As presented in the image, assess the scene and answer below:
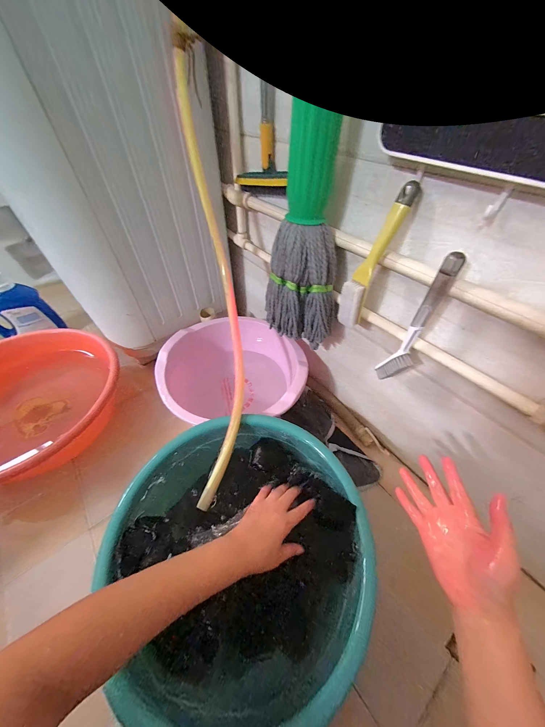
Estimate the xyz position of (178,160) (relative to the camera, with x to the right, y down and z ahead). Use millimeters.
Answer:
(-208, -449, 533)

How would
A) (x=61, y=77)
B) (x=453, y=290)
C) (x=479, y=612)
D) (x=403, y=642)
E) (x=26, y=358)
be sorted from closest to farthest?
(x=479, y=612) → (x=453, y=290) → (x=61, y=77) → (x=403, y=642) → (x=26, y=358)

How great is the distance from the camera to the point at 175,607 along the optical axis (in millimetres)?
260

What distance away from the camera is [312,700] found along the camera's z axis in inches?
11.65

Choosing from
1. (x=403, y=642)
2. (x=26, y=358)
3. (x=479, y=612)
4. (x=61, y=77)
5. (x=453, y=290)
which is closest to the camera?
(x=479, y=612)

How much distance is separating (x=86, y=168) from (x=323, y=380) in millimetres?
726

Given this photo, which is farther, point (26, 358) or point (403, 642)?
point (26, 358)

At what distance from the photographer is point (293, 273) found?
1.505 feet

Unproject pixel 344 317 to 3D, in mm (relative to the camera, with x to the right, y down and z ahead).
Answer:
(136, -87, 457)

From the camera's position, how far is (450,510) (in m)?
0.31

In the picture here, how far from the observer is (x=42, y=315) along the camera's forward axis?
2.921 ft

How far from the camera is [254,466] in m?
0.46

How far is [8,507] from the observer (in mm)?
584

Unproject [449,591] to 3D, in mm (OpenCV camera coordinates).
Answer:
(199, 257, 272)

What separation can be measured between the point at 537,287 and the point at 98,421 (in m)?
0.98

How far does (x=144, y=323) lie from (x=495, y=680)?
89.2 cm

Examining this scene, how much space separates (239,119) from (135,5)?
211mm

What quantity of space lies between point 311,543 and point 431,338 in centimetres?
41.0

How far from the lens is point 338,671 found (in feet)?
1.01

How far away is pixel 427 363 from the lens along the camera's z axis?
46.2cm

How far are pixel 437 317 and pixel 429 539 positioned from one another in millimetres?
328

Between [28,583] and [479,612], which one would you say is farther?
[28,583]

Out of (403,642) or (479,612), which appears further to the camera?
(403,642)
